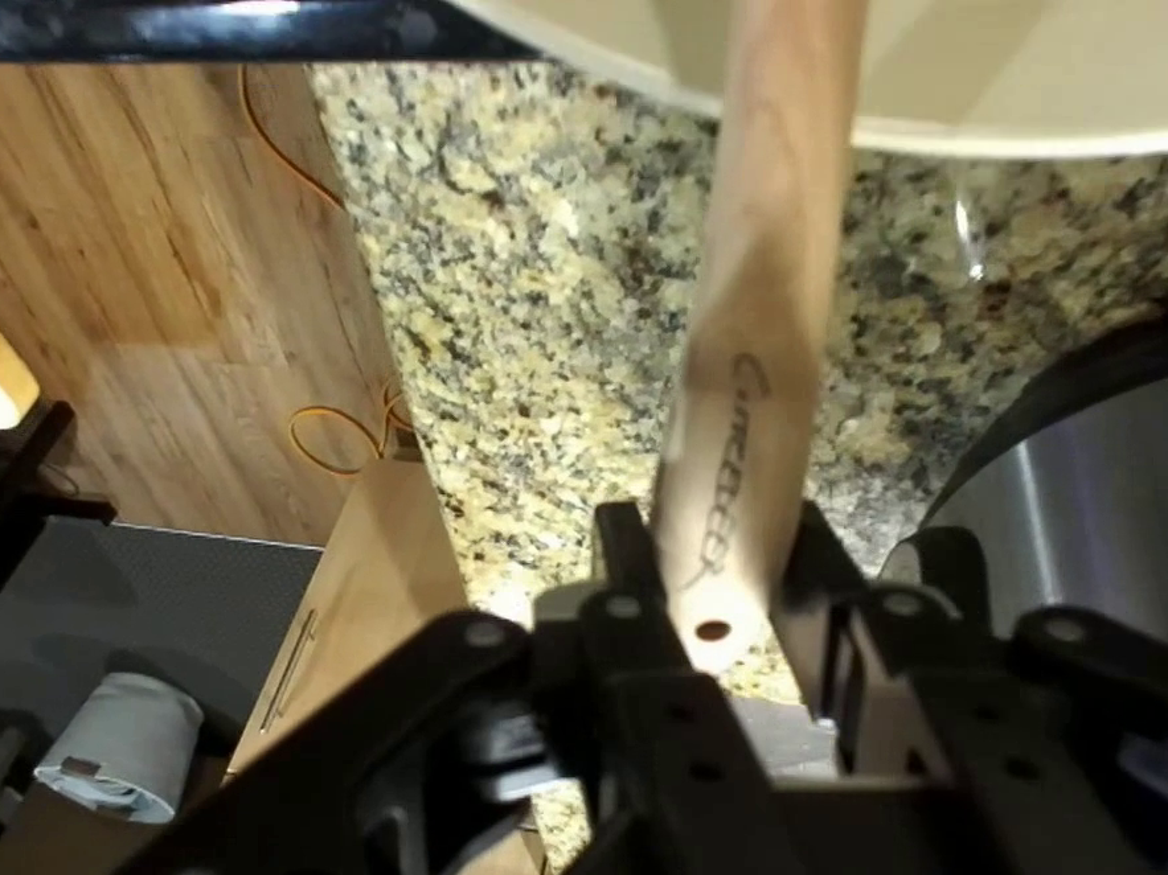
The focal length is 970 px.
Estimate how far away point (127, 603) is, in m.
2.740
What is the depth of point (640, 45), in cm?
14.8
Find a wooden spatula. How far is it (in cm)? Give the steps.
Position in the image: (736, 444)
Edges: (691, 320), (826, 341)
Size in the image = √((826 − 691)² + (341 − 320)²) = 137 px
Physical size ≈ 1.9 cm
Distance = focal length × physical size / size in the image = 970 × 1.9 / 137 = 13.5 cm
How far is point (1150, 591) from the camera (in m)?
0.230
